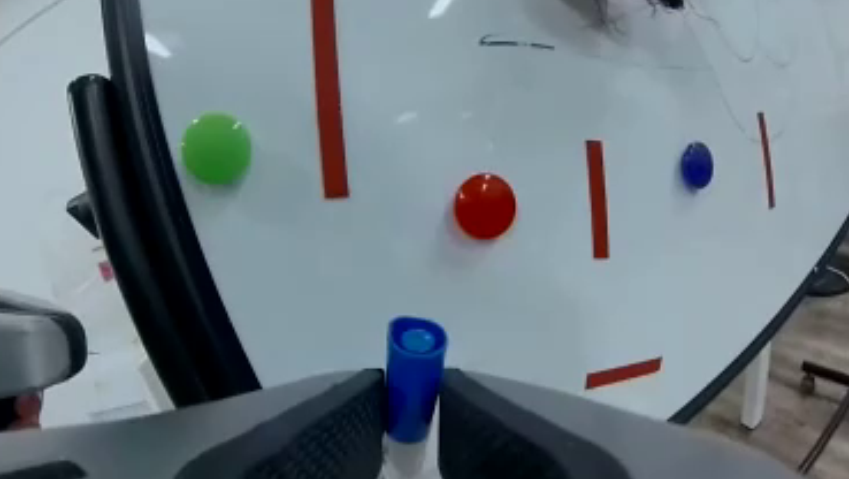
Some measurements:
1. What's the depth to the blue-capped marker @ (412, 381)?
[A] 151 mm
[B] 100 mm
[B] 100 mm
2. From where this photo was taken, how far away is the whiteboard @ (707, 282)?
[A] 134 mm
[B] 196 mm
[B] 196 mm
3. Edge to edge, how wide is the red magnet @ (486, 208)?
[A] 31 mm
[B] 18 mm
[A] 31 mm
